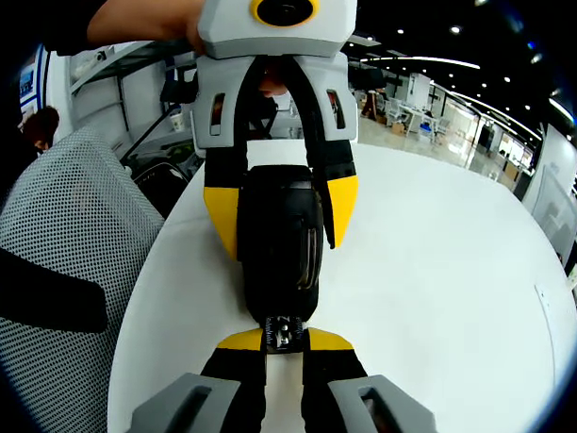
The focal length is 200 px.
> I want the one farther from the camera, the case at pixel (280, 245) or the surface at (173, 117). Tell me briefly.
The more distant is the surface at (173, 117).
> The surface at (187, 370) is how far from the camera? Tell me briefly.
It's about 92 millimeters away.
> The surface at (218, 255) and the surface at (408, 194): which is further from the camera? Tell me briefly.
I think the surface at (408, 194).
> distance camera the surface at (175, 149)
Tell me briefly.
It's 1378 millimeters away.
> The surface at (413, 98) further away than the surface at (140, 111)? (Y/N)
Y
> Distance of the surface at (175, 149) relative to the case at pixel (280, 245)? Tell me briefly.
I'd say 1668 millimeters.
